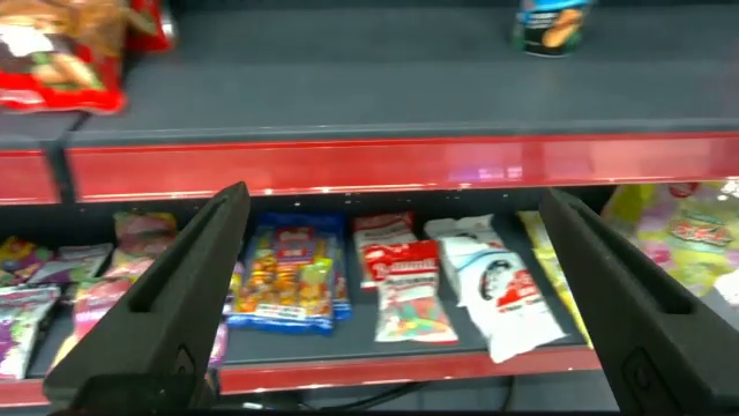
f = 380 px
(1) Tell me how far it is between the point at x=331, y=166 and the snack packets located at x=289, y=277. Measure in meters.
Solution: I'd say 0.378 meters.
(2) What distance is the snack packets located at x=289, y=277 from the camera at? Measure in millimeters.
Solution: Somewhere near 621 millimeters.
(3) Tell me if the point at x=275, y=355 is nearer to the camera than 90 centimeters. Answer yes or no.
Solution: yes
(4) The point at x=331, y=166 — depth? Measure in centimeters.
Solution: 28.4 centimeters from the camera.
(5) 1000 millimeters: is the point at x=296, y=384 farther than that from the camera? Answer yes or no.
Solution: no
